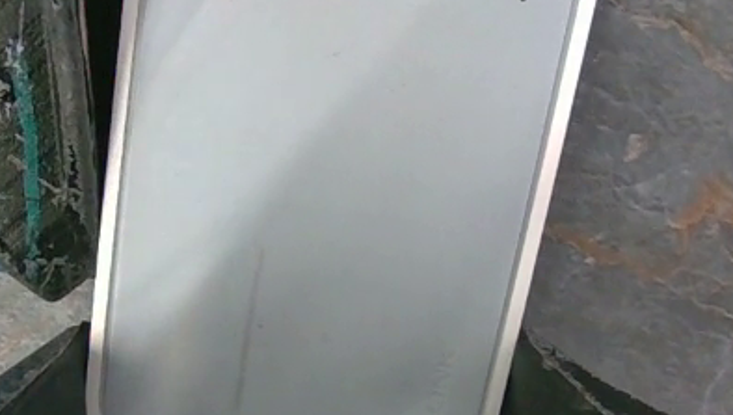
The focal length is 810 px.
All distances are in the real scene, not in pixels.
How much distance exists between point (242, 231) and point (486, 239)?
38 mm

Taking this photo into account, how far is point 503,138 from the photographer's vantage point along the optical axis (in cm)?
12.5

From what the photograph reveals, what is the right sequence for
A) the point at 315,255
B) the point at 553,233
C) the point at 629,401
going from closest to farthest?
1. the point at 629,401
2. the point at 315,255
3. the point at 553,233

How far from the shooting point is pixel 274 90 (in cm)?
12.3

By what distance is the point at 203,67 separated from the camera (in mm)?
122

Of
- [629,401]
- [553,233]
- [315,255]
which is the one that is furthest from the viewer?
[553,233]

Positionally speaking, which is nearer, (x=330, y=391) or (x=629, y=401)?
(x=629, y=401)

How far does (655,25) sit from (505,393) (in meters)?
0.070

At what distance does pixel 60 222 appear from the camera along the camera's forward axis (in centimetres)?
12.2

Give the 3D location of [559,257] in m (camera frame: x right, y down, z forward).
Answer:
(0.036, 0.010, 0.155)

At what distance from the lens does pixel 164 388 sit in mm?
130

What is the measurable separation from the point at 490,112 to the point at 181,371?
64 millimetres

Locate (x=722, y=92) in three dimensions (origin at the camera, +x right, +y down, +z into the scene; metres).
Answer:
(0.064, -0.021, 0.151)

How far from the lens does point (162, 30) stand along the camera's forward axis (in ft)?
0.395

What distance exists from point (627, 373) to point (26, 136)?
0.119m

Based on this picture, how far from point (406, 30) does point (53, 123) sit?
5.4 centimetres

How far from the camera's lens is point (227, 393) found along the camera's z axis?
130mm

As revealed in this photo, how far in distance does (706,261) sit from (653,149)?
0.024 metres

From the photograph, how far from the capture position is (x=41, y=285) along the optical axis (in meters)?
0.127

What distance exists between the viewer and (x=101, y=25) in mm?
128

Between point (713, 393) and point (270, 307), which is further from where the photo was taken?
point (713, 393)

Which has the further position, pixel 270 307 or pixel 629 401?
pixel 270 307

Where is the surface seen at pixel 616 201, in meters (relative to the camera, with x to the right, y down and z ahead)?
(0.046, -0.001, 0.154)
